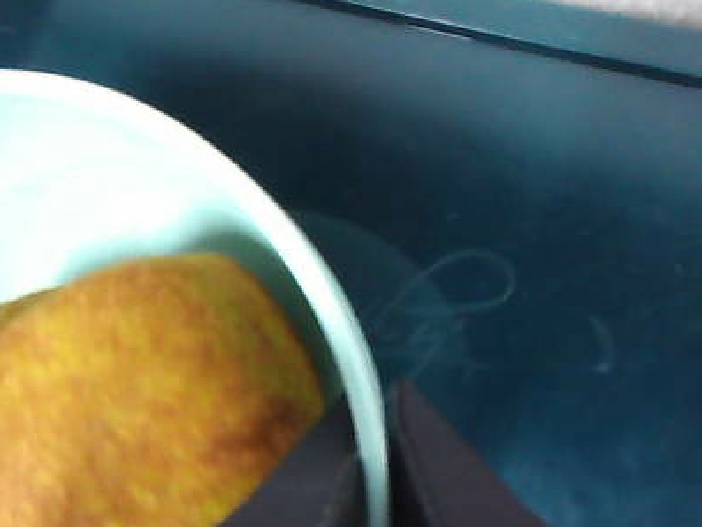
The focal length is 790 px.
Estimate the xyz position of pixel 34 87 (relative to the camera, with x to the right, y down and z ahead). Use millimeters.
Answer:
(-41, -23, 105)

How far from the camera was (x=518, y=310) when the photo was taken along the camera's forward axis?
0.17 metres

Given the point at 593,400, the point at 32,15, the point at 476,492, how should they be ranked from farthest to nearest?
1. the point at 32,15
2. the point at 593,400
3. the point at 476,492

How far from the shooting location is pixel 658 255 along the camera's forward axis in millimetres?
163

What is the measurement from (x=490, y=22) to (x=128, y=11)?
87mm

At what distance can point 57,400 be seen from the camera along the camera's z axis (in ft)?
0.38

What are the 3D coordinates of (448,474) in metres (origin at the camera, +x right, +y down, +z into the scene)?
(0.011, 0.024, 0.092)

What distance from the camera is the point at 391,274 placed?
17.3 cm

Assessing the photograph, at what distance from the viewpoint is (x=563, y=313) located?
0.17 m

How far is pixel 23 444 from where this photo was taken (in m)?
0.12

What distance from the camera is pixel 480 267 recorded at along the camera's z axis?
0.17 m

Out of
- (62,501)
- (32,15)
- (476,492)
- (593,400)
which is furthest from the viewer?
(32,15)

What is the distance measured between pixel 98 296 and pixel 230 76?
0.08 m

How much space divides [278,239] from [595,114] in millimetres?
99

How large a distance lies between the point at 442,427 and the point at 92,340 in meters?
0.05

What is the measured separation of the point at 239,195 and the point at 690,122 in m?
0.11

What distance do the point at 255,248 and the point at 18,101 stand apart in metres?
0.04

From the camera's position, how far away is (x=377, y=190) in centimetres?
17.6

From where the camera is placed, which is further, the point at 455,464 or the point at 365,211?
the point at 365,211

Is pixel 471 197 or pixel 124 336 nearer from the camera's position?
pixel 124 336

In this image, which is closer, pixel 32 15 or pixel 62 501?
pixel 62 501

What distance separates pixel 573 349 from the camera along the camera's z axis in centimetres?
16.4

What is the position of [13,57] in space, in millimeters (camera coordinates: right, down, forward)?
(-83, -51, 197)
